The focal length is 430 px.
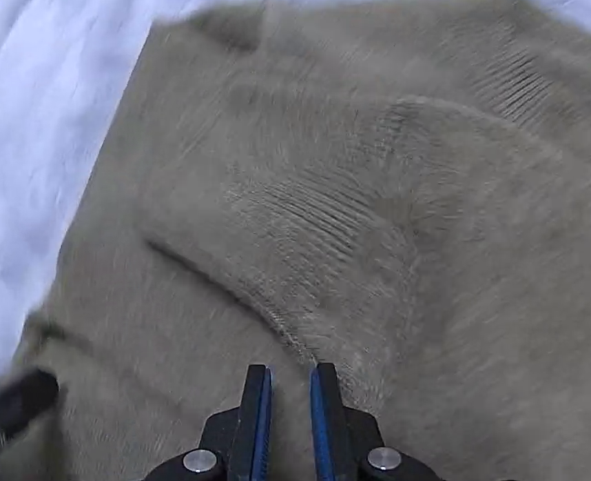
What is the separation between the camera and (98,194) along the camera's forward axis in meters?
0.169

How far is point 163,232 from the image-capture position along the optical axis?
0.474 ft

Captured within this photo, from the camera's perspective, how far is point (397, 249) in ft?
0.394

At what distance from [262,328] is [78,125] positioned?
0.517 ft

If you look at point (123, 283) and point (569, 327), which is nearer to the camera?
point (569, 327)

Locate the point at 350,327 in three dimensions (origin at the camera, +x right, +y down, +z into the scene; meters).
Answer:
(0.016, 0.025, 0.118)

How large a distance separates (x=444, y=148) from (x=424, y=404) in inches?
3.04

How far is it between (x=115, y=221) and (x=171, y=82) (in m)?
0.067

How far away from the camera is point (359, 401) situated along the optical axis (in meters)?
0.110

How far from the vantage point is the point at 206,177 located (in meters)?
0.148

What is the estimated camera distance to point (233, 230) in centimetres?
13.7

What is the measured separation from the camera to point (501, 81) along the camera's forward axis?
0.132m

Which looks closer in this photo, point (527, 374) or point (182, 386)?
point (527, 374)

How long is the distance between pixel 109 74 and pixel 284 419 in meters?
0.199

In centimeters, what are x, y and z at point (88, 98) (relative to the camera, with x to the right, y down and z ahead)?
(-11.4, -8.1, 20.5)

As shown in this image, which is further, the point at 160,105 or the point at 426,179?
the point at 160,105

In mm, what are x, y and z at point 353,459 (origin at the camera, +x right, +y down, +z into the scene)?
(12, 43, 75)

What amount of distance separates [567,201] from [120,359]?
163mm

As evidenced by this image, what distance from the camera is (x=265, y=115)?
0.491 ft

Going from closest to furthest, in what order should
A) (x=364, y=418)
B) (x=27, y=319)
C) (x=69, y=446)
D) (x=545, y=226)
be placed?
(x=364, y=418)
(x=545, y=226)
(x=69, y=446)
(x=27, y=319)

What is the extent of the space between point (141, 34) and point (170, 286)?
157 mm

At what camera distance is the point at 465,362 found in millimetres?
106

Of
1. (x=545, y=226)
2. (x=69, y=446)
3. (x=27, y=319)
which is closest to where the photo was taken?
(x=545, y=226)
